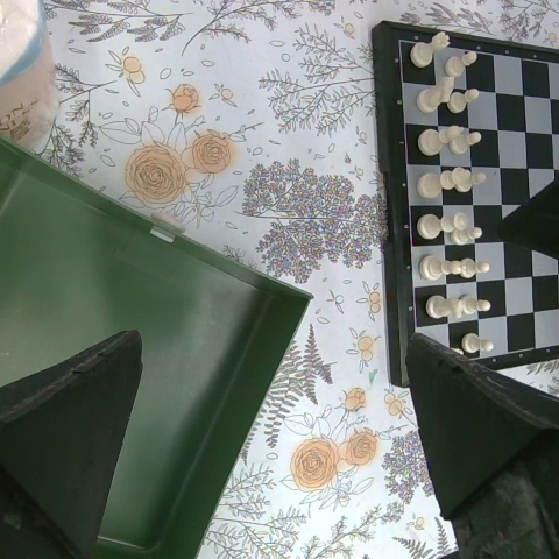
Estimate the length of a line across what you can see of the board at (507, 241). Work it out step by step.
True size: about 27.8 cm
Edges: (498, 41), (514, 366)
Size in pixels = sqrt((514 - 498)^2 + (366 - 41)^2) = 325 px
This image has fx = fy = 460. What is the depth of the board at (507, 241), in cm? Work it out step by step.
Depth = focal length * true size / size in pixels = 460 * 27.8 / 325 = 39.3 cm
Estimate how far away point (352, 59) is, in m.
0.349
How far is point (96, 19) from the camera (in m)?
0.284
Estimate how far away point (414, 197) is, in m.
0.351
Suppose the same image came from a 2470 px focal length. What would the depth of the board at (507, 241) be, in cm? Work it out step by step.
Depth = focal length * true size / size in pixels = 2470 * 27.8 / 325 = 211.3 cm
